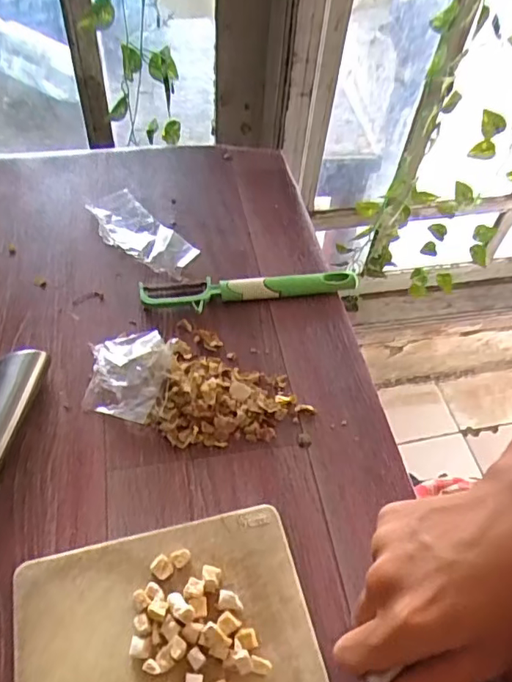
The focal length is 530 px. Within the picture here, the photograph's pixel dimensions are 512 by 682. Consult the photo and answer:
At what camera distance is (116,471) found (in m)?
0.34

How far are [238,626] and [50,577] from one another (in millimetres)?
104

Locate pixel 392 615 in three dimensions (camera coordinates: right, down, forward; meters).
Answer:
(0.062, 0.125, 0.243)

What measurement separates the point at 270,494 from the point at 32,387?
0.17m

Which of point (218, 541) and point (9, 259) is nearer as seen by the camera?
point (218, 541)

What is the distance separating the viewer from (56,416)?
0.35 meters

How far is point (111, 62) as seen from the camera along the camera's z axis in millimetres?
664

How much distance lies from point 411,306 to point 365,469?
844 millimetres

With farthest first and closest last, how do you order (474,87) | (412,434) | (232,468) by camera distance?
(412,434)
(474,87)
(232,468)

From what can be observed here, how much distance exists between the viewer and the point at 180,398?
1.183 ft

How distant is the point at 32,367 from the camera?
0.35m

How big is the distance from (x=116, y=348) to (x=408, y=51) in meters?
0.68

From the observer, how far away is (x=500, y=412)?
1.29 meters

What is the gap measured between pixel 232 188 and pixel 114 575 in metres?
0.35

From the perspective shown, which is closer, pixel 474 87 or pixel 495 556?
pixel 495 556

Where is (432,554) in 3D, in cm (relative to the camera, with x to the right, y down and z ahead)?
(8.3, 10.1, 25.2)

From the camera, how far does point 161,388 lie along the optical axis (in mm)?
364

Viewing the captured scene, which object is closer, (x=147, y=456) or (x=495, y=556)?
(x=495, y=556)

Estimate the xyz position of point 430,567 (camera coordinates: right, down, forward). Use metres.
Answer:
(0.082, 0.105, 0.249)

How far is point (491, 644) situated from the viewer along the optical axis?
23.6 cm

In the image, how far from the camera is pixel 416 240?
99.4cm

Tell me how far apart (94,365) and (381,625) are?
0.786 ft

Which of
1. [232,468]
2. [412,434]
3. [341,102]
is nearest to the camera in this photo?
[232,468]
